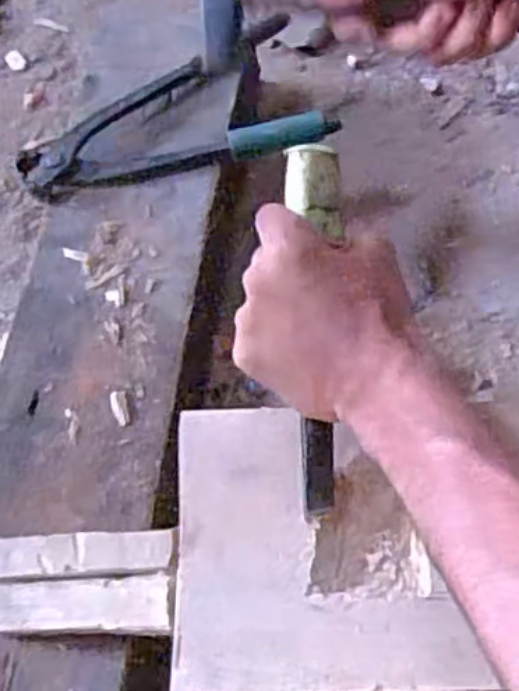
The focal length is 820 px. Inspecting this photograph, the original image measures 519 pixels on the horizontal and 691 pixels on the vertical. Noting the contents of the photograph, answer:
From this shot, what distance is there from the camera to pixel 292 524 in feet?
1.457

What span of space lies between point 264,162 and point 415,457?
0.914 feet

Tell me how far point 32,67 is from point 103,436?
352mm

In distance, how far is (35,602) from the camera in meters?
0.449

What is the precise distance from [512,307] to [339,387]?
242mm

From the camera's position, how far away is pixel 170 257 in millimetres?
540

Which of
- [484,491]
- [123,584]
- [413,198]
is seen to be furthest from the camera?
[413,198]

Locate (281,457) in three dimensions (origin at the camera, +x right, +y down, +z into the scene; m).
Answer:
(0.012, 0.058, 0.454)

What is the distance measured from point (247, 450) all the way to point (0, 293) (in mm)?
270

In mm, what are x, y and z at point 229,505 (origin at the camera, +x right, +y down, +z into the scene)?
(-15, 81, 449)

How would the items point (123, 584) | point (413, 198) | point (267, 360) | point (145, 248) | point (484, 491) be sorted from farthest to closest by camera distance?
point (413, 198) > point (145, 248) > point (123, 584) > point (267, 360) > point (484, 491)

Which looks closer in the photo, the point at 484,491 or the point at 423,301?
the point at 484,491

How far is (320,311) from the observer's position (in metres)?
0.392

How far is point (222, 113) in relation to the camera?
558 mm

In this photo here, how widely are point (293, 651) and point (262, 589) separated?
31 mm

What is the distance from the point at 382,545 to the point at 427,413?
0.400 feet

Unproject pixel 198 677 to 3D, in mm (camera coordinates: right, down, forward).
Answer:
(-28, 156, 425)

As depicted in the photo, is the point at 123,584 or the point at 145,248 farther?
the point at 145,248

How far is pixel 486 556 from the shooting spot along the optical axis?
0.289 metres

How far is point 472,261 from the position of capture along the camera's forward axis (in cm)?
59.9

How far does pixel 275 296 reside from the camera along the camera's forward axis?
1.306 ft

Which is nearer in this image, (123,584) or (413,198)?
(123,584)

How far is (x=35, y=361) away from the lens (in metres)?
0.528
